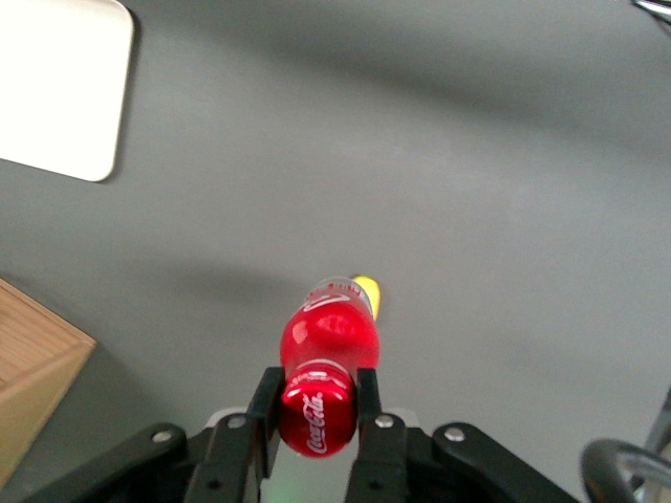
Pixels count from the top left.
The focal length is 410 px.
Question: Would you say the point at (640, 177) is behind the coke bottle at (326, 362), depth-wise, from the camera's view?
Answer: yes

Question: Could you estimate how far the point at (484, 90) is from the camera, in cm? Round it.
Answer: Depth: 59 centimeters.

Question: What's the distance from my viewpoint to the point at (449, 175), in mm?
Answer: It's about 614 millimeters away.

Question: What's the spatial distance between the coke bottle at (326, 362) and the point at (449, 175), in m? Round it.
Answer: Around 0.53 meters.

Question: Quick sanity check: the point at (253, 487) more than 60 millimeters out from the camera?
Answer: yes

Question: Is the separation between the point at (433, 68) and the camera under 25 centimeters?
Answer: no

